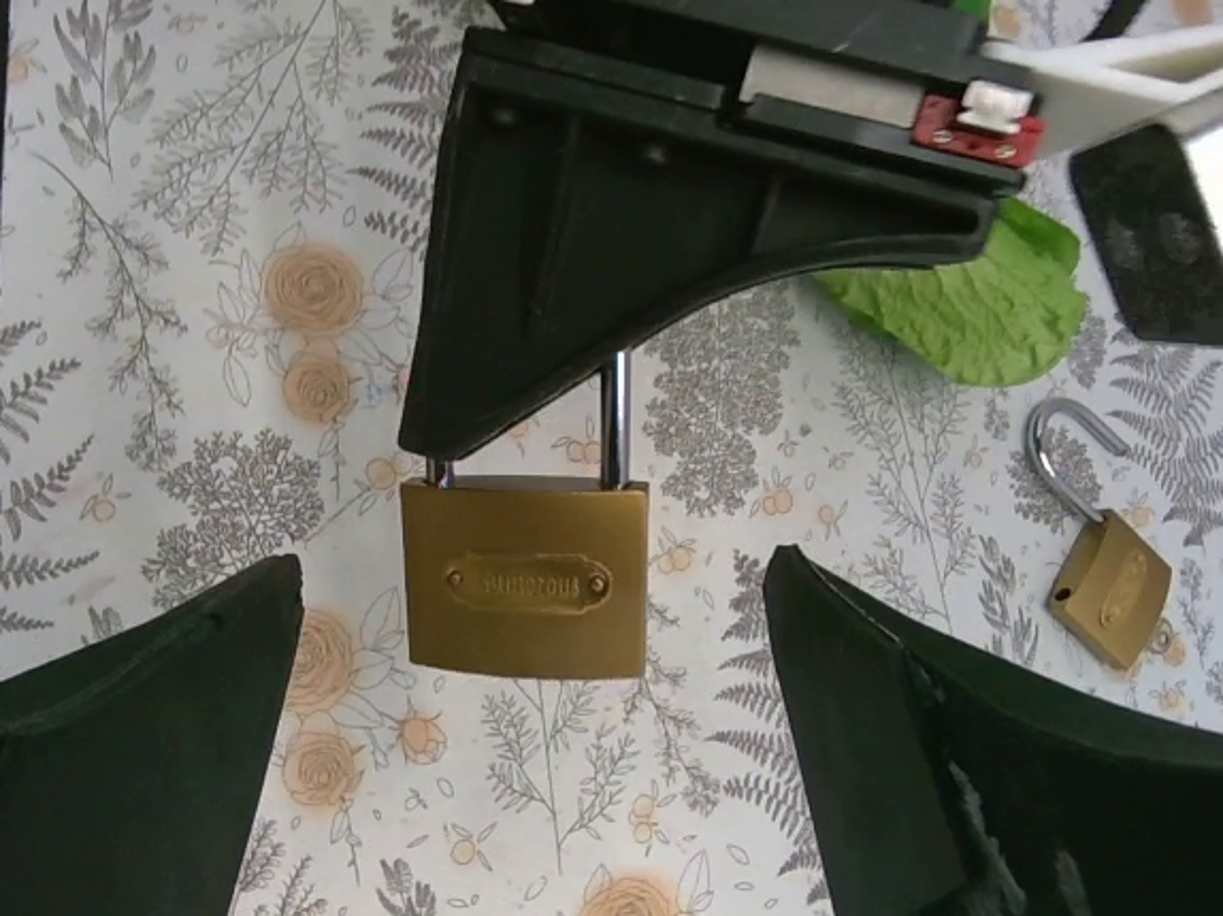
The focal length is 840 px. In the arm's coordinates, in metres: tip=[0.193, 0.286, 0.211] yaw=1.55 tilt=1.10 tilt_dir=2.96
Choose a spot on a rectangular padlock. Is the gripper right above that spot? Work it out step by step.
Rectangular padlock: pixel (525, 580)
Where the gripper would land: (478, 586)
Gap right in the image ≈ 0.009 m
Gap up in the image ≈ 0.001 m
Image right, in the arm's axes = (cos(yaw), sin(yaw)) = (cos(1.55), sin(1.55)) = (0.021, 1.000)
Image up, in the arm's axes = (-sin(yaw), cos(yaw)) = (-1.000, 0.021)
Move = gap right * image right + gap up * image up = 0.009 * (0.021, 1.000) + 0.001 * (-1.000, 0.021) = (-0.001, 0.009) m
New position = tip + move = (0.193, 0.286) + (-0.001, 0.009) = (0.192, 0.295) m
Length of the move = sqrt((-0.001)^2 + 0.009^2) = 0.009 m
Lined up (within 0.02 m)? 0.009 < 0.02, so yes
